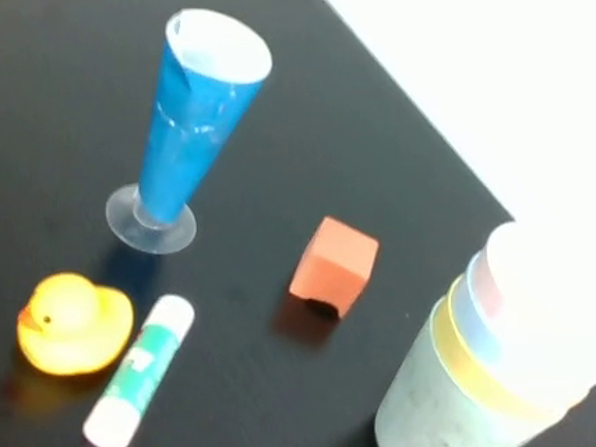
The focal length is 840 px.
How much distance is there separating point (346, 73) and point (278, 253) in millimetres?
250

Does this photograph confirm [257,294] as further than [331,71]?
No

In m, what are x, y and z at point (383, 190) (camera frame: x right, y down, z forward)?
(0.064, -0.025, 0.626)

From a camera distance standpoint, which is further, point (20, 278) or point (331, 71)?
point (331, 71)

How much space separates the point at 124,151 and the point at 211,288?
0.367ft

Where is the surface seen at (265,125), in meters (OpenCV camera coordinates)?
(-0.024, -0.074, 0.628)

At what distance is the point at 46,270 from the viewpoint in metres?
0.445

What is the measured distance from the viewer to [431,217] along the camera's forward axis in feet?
2.035

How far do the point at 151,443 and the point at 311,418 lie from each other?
89mm

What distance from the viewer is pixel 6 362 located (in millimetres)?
399

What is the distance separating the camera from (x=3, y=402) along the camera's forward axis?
38.5 centimetres

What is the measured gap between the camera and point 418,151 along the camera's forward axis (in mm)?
683

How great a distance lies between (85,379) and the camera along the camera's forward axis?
1.341ft

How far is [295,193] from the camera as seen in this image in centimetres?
58.3

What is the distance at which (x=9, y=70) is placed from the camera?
54.6 cm

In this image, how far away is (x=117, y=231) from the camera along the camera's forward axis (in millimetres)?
483

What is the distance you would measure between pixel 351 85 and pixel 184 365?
1.145 ft

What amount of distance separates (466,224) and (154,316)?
279 millimetres

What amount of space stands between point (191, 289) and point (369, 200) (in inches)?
7.03

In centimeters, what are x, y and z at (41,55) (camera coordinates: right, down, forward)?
(-17.1, -11.3, 57.1)
